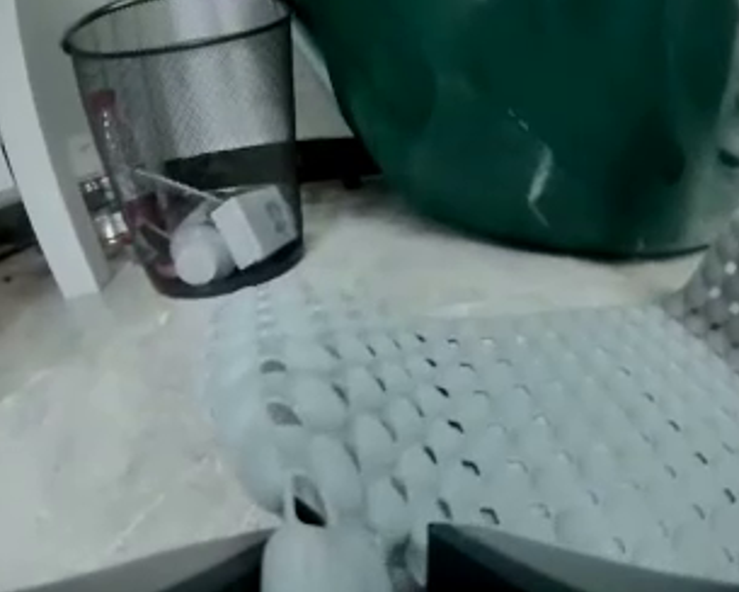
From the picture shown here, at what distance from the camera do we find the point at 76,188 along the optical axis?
1.224 feet

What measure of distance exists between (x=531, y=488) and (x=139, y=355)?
0.298m

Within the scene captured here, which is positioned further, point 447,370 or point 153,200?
point 153,200

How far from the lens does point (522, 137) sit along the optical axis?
0.343 metres

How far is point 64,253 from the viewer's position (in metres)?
0.368

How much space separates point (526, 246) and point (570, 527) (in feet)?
1.254

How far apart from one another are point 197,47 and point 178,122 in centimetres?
7.2

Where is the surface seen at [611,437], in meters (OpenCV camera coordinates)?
(0.115, 0.064, 0.144)

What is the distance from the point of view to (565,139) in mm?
327

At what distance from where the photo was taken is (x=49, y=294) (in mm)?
411

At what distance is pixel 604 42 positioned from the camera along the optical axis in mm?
260

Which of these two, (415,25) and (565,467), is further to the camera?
(415,25)

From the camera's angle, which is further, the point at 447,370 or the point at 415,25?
the point at 415,25

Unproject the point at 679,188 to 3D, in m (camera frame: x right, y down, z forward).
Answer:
(0.344, -0.132, 0.335)

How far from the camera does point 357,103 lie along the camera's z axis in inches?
16.53

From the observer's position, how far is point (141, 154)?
320mm

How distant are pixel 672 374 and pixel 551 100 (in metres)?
0.264

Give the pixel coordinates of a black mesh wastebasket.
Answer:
[185, 129]
